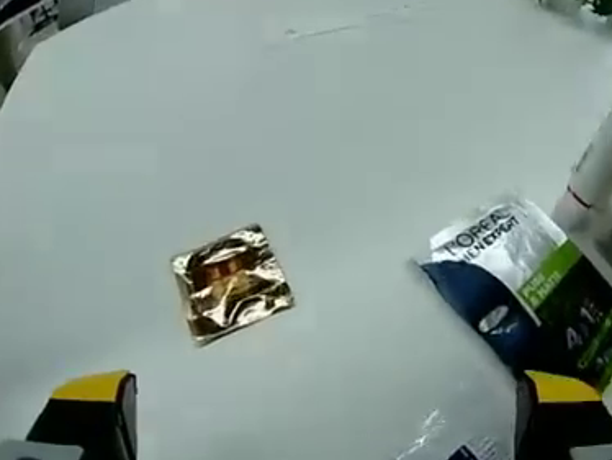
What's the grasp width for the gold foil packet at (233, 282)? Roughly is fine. Roughly 64 millimetres.
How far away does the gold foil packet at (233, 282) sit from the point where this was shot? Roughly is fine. Roughly 205 millimetres.
